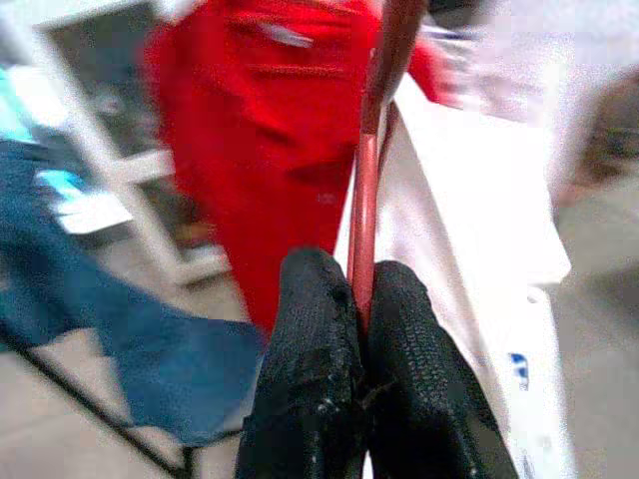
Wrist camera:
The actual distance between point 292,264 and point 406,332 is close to 2.9 centimetres.
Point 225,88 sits 39.1 centimetres from the camera.
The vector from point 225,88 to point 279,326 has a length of 36.9 centimetres.
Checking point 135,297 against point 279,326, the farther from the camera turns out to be point 135,297.
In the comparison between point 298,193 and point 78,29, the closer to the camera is point 298,193.
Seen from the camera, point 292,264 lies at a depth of 8.4 centimetres.
